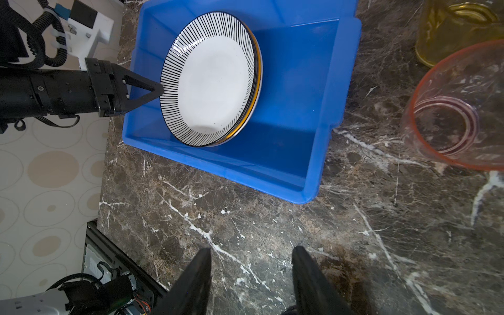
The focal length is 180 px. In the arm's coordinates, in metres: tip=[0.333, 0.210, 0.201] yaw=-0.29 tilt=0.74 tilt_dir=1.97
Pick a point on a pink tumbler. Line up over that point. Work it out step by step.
Pink tumbler: pixel (457, 109)
Where the gripper would land: (315, 201)
Gap right in the image ≈ 0.150 m
Gap up in the image ≈ 0.104 m
Image right, in the arm's axes = (cos(yaw), sin(yaw)) = (cos(-0.29), sin(-0.29)) = (0.958, -0.286)
Image up, in the arm's axes = (-sin(yaw), cos(yaw)) = (0.286, 0.958)
Move = gap right × image right + gap up × image up = 0.150 × (0.958, -0.286) + 0.104 × (0.286, 0.958) = (0.173, 0.057) m
Target = tip + move = (0.333, 0.210) + (0.173, 0.057) = (0.506, 0.267) m
Distance to move = √(0.173² + 0.057²) = 0.182 m
Lined up already (within 0.02 m)? 0.182 ≥ 0.02, so no
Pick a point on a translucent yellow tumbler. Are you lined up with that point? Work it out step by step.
Translucent yellow tumbler: pixel (449, 35)
Where the gripper would land: (315, 201)
Gap right in the image ≈ 0.125 m
Gap up in the image ≈ 0.149 m
Image right, in the arm's axes = (cos(yaw), sin(yaw)) = (cos(-0.29), sin(-0.29)) = (0.958, -0.286)
Image up, in the arm's axes = (-sin(yaw), cos(yaw)) = (0.286, 0.958)
Move = gap right × image right + gap up × image up = 0.125 × (0.958, -0.286) + 0.149 × (0.286, 0.958) = (0.162, 0.107) m
Target = tip + move = (0.333, 0.210) + (0.162, 0.107) = (0.495, 0.317) m
Distance to move = √(0.162² + 0.107²) = 0.194 m
Lined up (within 0.02 m)? 0.194 ≥ 0.02, so no
